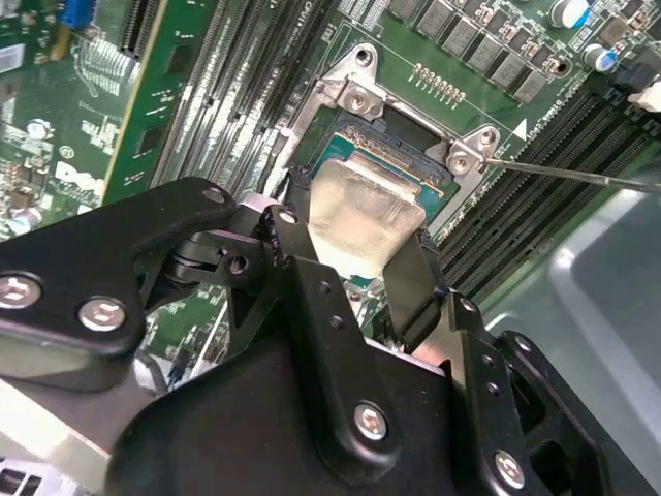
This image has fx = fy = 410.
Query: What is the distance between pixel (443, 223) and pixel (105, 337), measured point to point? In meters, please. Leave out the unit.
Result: 0.144
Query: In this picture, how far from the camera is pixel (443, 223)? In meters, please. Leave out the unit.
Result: 0.175
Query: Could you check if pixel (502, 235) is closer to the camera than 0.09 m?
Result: No
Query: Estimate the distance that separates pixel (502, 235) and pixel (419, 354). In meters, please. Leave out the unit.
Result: 0.091
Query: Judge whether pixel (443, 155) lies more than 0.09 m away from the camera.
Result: Yes
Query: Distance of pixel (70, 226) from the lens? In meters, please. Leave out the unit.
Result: 0.072
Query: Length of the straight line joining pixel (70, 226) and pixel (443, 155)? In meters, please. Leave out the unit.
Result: 0.127
